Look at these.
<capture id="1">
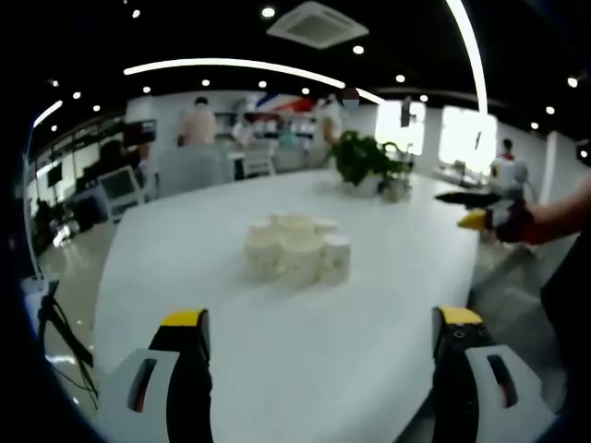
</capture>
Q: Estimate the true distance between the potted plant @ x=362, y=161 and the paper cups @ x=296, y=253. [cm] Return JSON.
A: {"estimate_cm": 62}
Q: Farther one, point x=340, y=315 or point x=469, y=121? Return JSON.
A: {"estimate": "point x=469, y=121"}
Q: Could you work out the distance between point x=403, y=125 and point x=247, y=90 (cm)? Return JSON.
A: {"estimate_cm": 434}
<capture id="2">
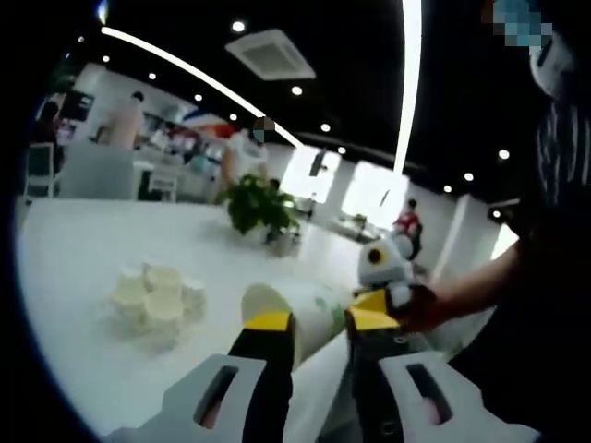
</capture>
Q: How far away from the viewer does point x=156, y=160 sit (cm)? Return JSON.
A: {"estimate_cm": 212}
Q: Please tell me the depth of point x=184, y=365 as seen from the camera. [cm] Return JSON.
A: {"estimate_cm": 21}
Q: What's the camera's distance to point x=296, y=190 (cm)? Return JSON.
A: {"estimate_cm": 578}
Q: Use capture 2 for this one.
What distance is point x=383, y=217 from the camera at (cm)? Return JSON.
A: {"estimate_cm": 507}
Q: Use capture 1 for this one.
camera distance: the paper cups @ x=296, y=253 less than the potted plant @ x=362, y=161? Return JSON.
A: {"estimate": true}
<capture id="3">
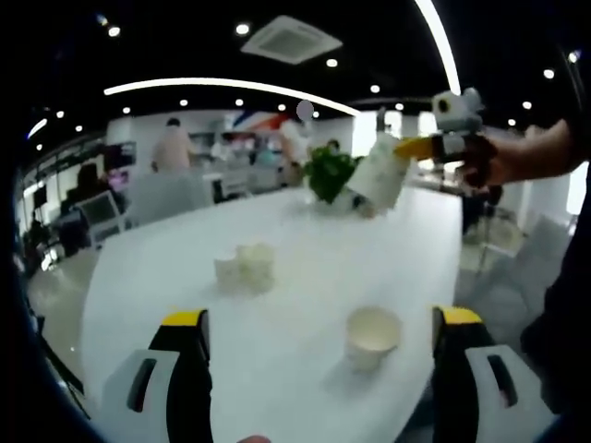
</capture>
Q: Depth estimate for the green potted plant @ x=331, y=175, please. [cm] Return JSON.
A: {"estimate_cm": 78}
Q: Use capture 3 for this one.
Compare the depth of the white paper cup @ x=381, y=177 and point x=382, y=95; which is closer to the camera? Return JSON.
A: {"estimate": "white paper cup @ x=381, y=177"}
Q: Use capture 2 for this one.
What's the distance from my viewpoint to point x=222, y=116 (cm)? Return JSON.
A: {"estimate_cm": 465}
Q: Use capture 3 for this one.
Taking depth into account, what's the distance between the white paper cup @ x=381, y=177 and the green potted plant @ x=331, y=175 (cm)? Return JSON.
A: {"estimate_cm": 60}
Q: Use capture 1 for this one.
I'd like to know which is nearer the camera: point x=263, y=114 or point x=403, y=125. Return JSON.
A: {"estimate": "point x=403, y=125"}
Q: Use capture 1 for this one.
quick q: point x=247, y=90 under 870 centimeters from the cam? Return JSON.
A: {"estimate": true}
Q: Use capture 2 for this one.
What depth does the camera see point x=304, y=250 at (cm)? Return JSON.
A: {"estimate_cm": 110}
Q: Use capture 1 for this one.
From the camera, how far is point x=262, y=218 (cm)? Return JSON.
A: {"estimate_cm": 63}
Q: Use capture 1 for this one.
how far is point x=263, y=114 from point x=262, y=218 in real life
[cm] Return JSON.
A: {"estimate_cm": 518}
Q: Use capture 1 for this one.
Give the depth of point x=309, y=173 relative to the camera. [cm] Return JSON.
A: {"estimate_cm": 136}
